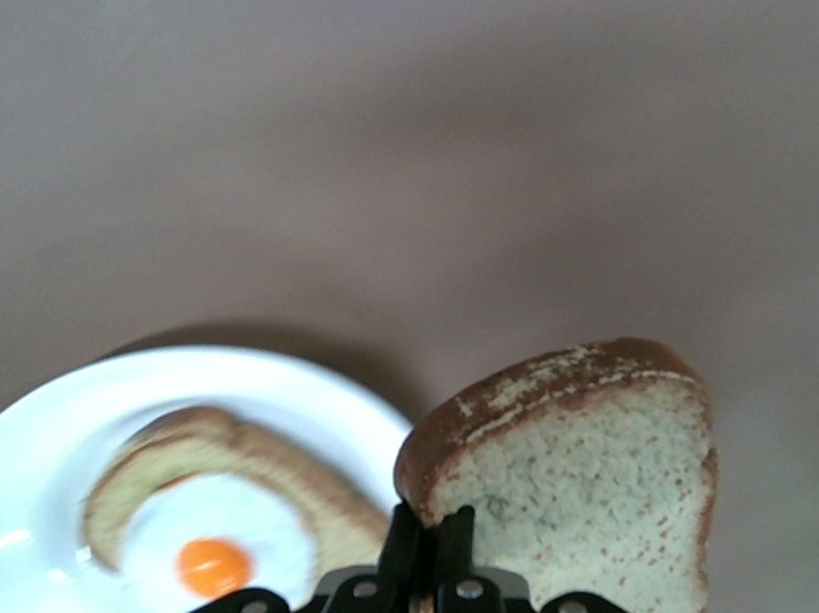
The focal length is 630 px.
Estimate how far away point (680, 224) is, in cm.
31.0
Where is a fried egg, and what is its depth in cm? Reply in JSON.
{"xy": [214, 547], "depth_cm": 29.7}
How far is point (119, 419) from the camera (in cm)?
27.5
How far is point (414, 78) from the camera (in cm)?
25.7
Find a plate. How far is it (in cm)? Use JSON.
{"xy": [30, 458], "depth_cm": 26.9}
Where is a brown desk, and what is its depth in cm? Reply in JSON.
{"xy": [474, 117], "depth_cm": 26.9}
